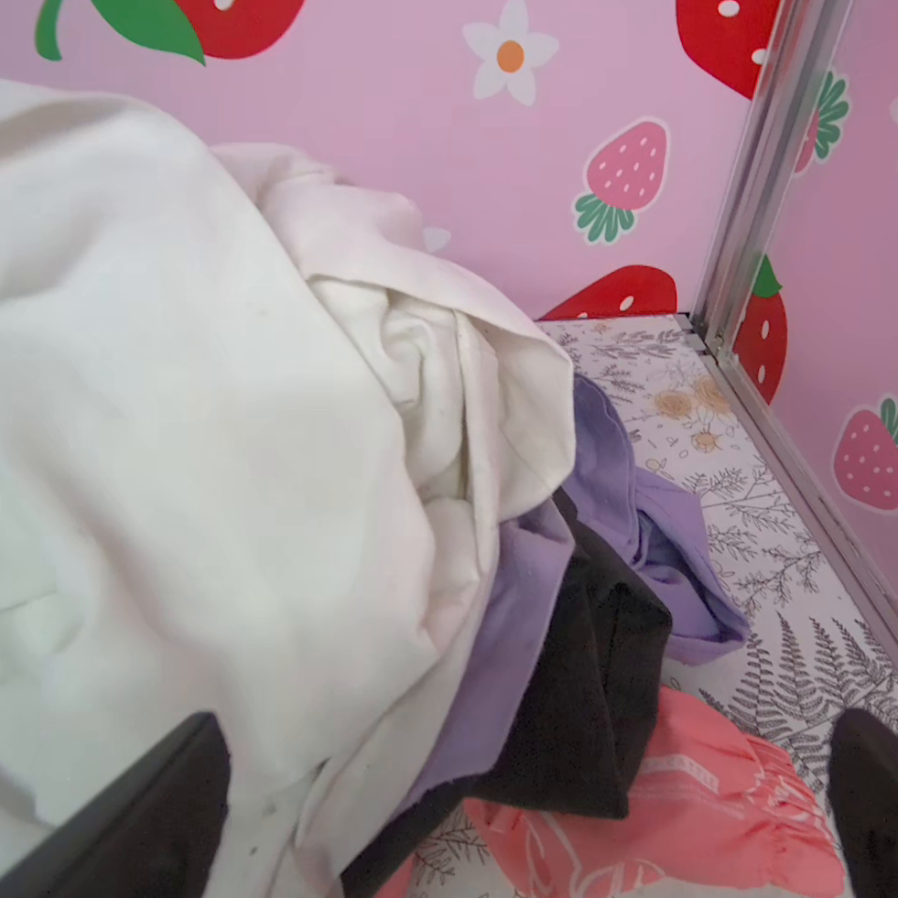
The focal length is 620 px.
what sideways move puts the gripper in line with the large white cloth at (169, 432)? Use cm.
9.6 left
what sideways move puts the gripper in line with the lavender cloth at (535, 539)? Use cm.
0.5 right
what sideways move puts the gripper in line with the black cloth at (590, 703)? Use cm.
2.4 right
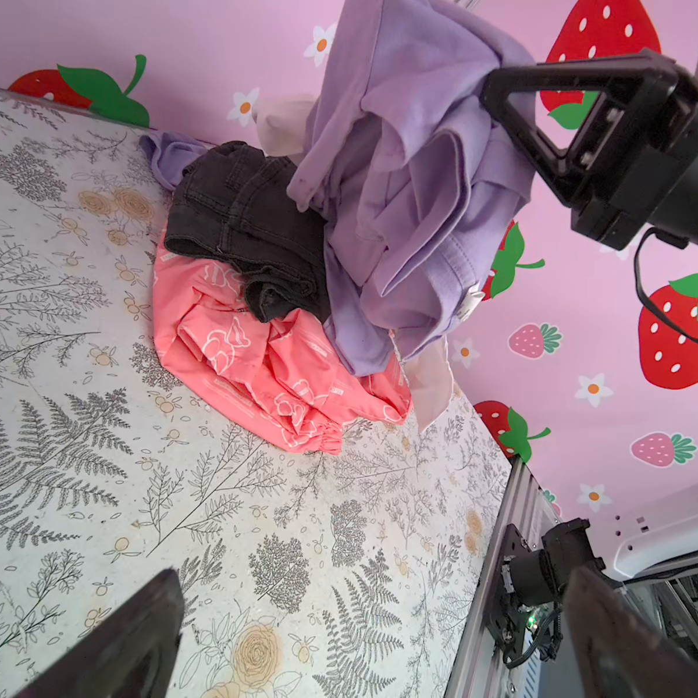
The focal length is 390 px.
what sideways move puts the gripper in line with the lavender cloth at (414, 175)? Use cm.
2.6 right
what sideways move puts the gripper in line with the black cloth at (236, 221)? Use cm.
13.5 left
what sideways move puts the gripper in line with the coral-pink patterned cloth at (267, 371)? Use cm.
10.7 left
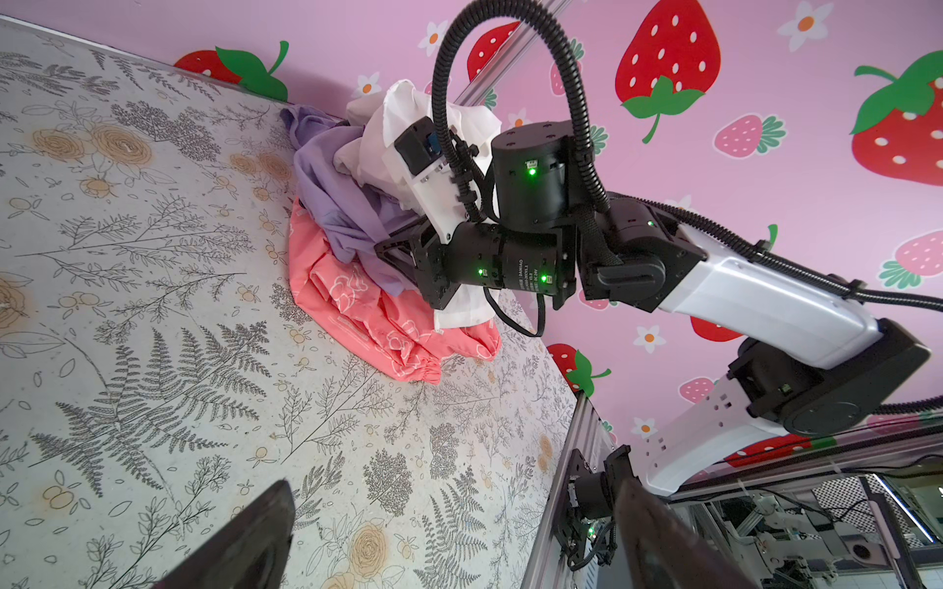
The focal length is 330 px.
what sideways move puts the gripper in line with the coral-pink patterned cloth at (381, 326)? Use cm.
8.5 left
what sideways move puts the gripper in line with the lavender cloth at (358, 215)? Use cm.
10.3 left
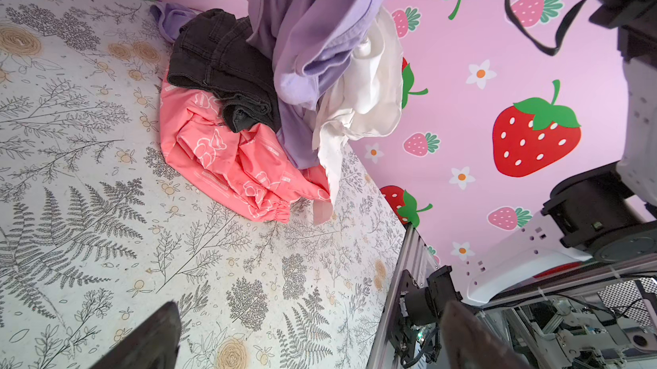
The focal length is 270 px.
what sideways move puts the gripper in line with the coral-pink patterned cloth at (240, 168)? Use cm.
10.3 left
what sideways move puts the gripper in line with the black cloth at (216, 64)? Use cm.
13.5 left
